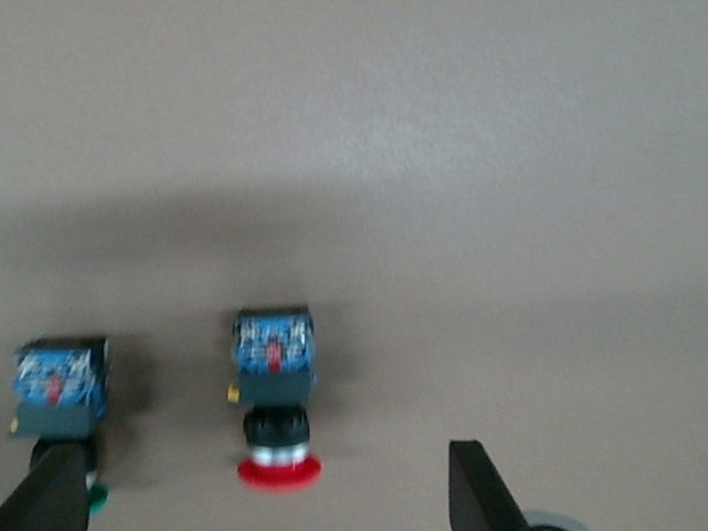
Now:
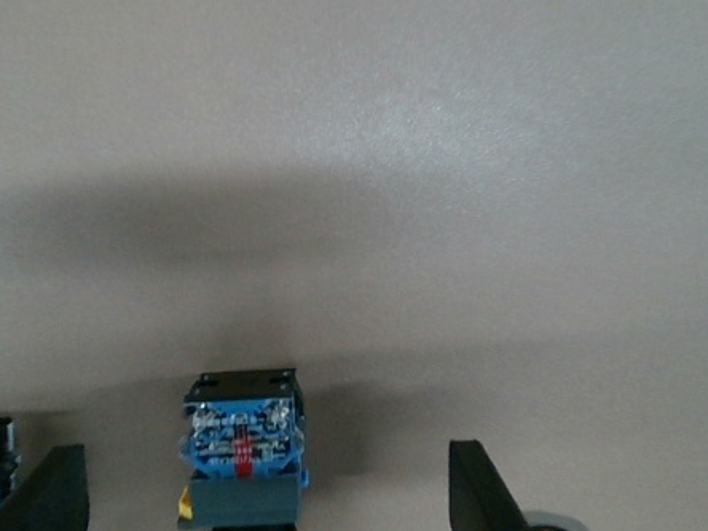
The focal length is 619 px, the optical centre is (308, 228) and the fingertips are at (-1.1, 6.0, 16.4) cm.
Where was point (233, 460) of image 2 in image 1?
[267, 361]
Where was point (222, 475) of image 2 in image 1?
[259, 372]
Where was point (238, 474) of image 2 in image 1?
[270, 371]
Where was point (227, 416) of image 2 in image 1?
[263, 332]
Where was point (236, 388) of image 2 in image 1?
[269, 314]
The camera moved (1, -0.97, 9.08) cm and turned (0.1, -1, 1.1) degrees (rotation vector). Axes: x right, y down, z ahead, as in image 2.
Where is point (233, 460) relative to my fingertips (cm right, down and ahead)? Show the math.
Match in image 1: (267, 361)
Lens distortion: small
With the camera's turn undone = (267, 361) rotated by (-0.1, 1, -1.1) degrees = (280, 363)
Parallax in y = 363 - 460 = -97 px
Pixels from centre = 363 - 228 = 135 px
Depth = (focal length * move down - pixels from centre * move ahead) / parallax = (619 * (-0.97) - 135 * 9.08) / (-97) = (-600.43 - 1225.8) / (-97) = -1826.23 / (-97) = 18.8 cm
Right of the camera = (x - centre x) * depth / focal length = (233 - 308) * 18.8 / 619 = -2.3 cm
Down from the camera = (y - centre y) * depth / focal length = (460 - 228) * 18.8 / 619 = 7.0 cm
From the fingertips = (right, down, depth) - fingertips = (-2.3, 7.0, 18.8) - (-1.1, 6.0, 16.4) = (-1.2, 1.0, 2.4) cm
Between the fingers? no
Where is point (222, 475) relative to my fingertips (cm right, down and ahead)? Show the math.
Match in image 1: (259, 372)
Lens distortion: small
With the camera's turn undone = (259, 372) rotated by (-0.1, 1, -1.1) degrees = (273, 374)
Parallax in y = 374 - 475 = -101 px
Pixels from centre = 374 - 228 = 146 px
Depth = (focal length * move down - pixels from centre * move ahead) / parallax = (619 * (-0.97) - 146 * 9.08) / (-101) = (-600.43 - 1325.68) / (-101) = -1926.11 / (-101) = 19.1 cm
Right of the camera = (x - centre x) * depth / focal length = (222 - 308) * 19.1 / 619 = -2.7 cm
Down from the camera = (y - centre y) * depth / focal length = (475 - 228) * 19.1 / 619 = 7.6 cm
From the fingertips = (right, down, depth) - fingertips = (-2.7, 7.6, 19.1) - (-1.1, 6.0, 16.4) = (-1.6, 1.6, 2.7) cm
Between the fingers? no
